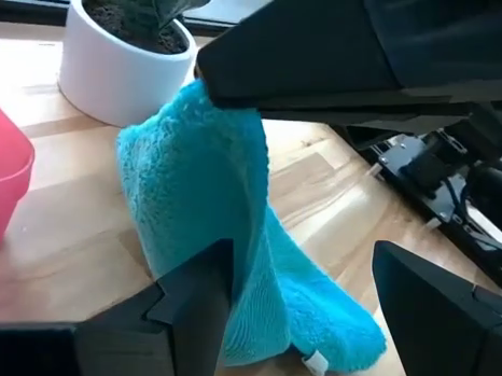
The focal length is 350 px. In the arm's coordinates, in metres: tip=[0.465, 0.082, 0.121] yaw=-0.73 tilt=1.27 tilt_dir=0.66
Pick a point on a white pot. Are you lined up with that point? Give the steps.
White pot: at (124, 63)
Spot straight below the gripper: (310, 258)
Offset right in the picture: about -0.107 m
Offset up in the picture: about 0.193 m
Picture right, in the arm's axes = (cos(yaw), sin(yaw)) = (cos(-0.73), sin(-0.73)) = (0.745, -0.667)
Picture up, in the arm's axes = (-sin(yaw), cos(yaw)) = (0.667, 0.745)
Move = offset right * picture right + offset up * picture up = -0.107 * (0.745, -0.667) + 0.193 * (0.667, 0.745) = (0.049, 0.215) m
Goal = tip + move = (0.465, 0.082) + (0.049, 0.215) = (0.514, 0.297) m
Length of the move = sqrt(0.049^2 + 0.215^2) = 0.221 m
Lined up (within 0.02 m)? 0.221 >= 0.02, so no
